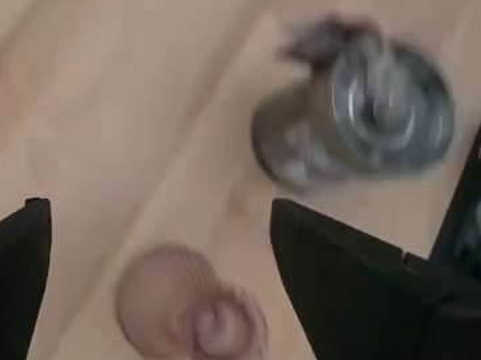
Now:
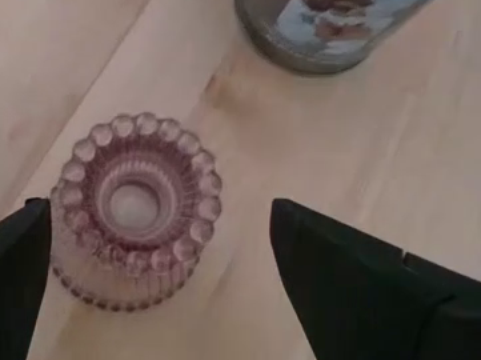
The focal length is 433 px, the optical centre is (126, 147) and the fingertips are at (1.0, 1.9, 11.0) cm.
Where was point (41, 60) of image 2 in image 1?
[112, 175]
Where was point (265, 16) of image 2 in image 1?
[275, 160]
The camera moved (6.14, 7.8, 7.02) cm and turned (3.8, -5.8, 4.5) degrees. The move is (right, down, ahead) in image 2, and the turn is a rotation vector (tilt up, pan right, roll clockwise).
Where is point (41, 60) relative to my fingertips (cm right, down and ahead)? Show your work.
Same point in image 1: (112, 175)
Lens distortion: small
Corrected for the turn = (112, 175) rotated by (-3.8, 5.8, -4.5) degrees = (159, 203)
Disparity in y = 203 - 60 = 143 px
Pixels from centre = 203 - 147 = 56 px
Depth = (focal length × move down - pixels from centre × move ahead) / disparity = (433 × 7.8 - 56 × 7.02) / 143 = (3377.4 - 393.12) / 143 = 2984.28 / 143 = 20.9 cm
Right of the camera = (x - centre x) × depth / focal length = (41 - 126) × 20.9 / 433 = -4.1 cm
Down from the camera = (y - centre y) × depth / focal length = (60 - 147) × 20.9 / 433 = -4.2 cm
From the fingertips = (right, down, depth) - fingertips = (-4.1, -4.2, 20.9) - (1.0, 1.9, 11.0) = (-5.1, -6.1, 9.9) cm
If I closed now, would that point be between the fingertips? no
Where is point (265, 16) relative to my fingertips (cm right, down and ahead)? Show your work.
Same point in image 1: (275, 160)
Lens distortion: small
Corrected for the turn = (275, 160) rotated by (-3.8, 5.8, -4.5) degrees = (328, 176)
Disparity in y = 176 - 16 = 160 px
Pixels from centre = 176 - 147 = 29 px
Depth = (focal length × move down - pixels from centre × move ahead) / disparity = (433 × 7.8 - 29 × 7.02) / 160 = (3377.4 - 203.58) / 160 = 3173.82 / 160 = 19.8 cm
Right of the camera = (x - centre x) × depth / focal length = (265 - 126) × 19.8 / 433 = 6.4 cm
Down from the camera = (y - centre y) × depth / focal length = (16 - 147) × 19.8 / 433 = -6.0 cm
From the fingertips = (right, down, depth) - fingertips = (6.4, -6.0, 19.8) - (1.0, 1.9, 11.0) = (5.4, -7.9, 8.8) cm
If I closed now, would that point be between the fingertips? no
